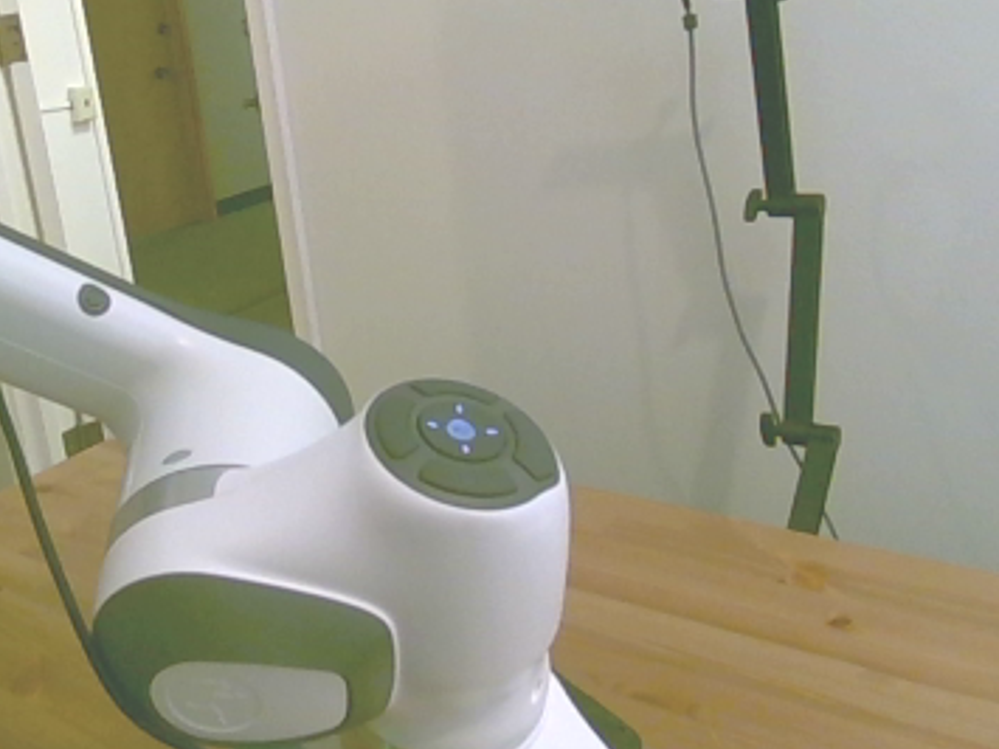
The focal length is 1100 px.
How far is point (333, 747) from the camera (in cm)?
53.0
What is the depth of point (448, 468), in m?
0.368
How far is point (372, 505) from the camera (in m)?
0.369
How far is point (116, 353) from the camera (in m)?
0.459
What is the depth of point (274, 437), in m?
0.432
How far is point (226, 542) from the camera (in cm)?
38.0
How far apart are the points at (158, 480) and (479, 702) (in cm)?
14.5
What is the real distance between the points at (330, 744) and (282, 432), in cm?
19.0
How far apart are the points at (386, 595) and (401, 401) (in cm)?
6.7
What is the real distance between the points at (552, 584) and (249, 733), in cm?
12.0
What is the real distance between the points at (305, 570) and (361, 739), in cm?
10.9
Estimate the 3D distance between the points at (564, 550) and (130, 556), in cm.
15.3
